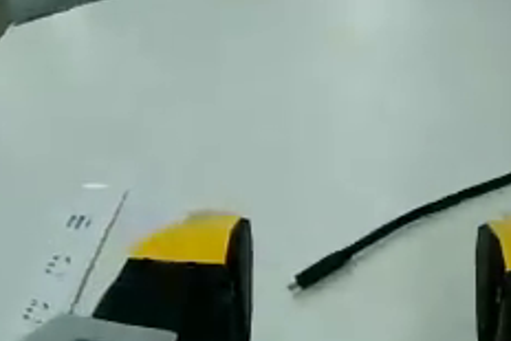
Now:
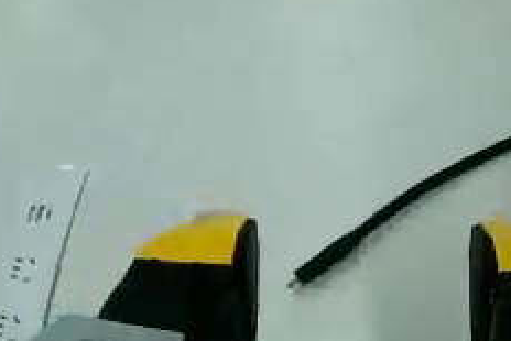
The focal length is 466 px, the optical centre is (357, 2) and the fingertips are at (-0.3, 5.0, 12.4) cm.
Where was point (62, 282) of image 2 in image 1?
[92, 278]
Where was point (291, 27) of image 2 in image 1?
[319, 82]
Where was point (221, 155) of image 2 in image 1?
[245, 181]
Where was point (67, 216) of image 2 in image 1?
[104, 225]
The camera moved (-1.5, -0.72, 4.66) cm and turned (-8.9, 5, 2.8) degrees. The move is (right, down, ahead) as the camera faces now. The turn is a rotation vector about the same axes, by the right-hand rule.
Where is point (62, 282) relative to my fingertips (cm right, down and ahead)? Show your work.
Same point in image 1: (92, 278)
Lens distortion: significant, but it mostly cancels in the depth
Corrected for the turn = (92, 278) rotated by (8.9, -5, -2.8) degrees = (71, 212)
Shift in y = 212 - 282 = -70 px
Pixels from centre = 212 - 2 = 210 px
Depth = (focal length * move down - pixels from centre * move ahead) / shift = (466 * (-0.72) - 210 * 4.66) / (-70) = (-335.52 - 978.6) / (-70) = -1314.12 / (-70) = 18.8 cm
Right of the camera ~ -16.7 cm
Down from the camera ~ 15.9 cm
From the fingertips = (right, down, depth) - fingertips = (-16.7, 15.9, 18.8) - (-0.3, 5.0, 12.4) = (-16.4, 10.9, 6.4) cm
Between the fingers? no
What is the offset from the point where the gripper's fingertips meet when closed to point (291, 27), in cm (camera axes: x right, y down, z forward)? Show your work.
Same point in image 1: (319, 82)
Lens distortion: too large to triangulate
Depth ~ 31.4 cm
Right of the camera = (x - centre x) * depth / focal length = (291 - 357) * 31.4 / 466 = -4.4 cm
Down from the camera = (y - centre y) * depth / focal length = (27 - 2) * 31.4 / 466 = 1.7 cm
From the fingertips = (right, down, depth) - fingertips = (-4.4, 1.7, 31.4) - (-0.3, 5.0, 12.4) = (-4.1, -3.3, 19.0) cm
Between the fingers? no
